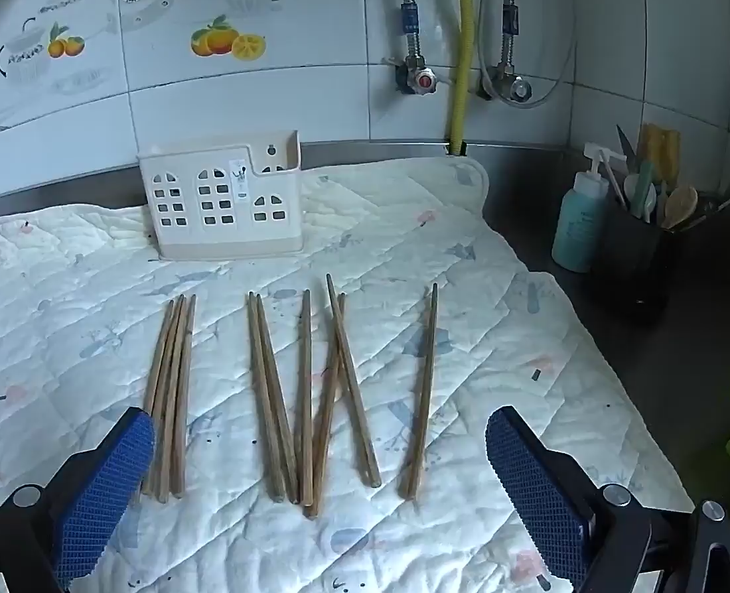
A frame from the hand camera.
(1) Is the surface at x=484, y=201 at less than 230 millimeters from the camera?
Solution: No
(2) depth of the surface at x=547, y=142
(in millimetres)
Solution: 570
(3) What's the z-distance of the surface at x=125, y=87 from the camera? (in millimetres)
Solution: 438
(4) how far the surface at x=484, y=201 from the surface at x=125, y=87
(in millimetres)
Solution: 540
